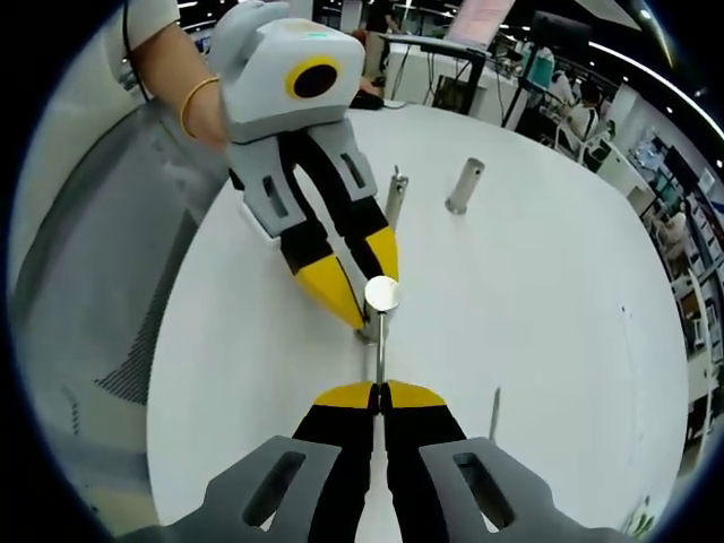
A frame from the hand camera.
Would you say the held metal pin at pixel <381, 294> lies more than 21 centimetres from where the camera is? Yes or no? no
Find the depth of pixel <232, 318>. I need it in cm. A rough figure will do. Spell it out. seventeen centimetres
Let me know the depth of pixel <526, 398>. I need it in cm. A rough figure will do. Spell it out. fifteen centimetres
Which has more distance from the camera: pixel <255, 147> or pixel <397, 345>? pixel <397, 345>
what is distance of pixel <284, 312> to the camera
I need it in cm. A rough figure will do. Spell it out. seventeen centimetres
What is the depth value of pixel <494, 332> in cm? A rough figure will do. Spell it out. eighteen centimetres
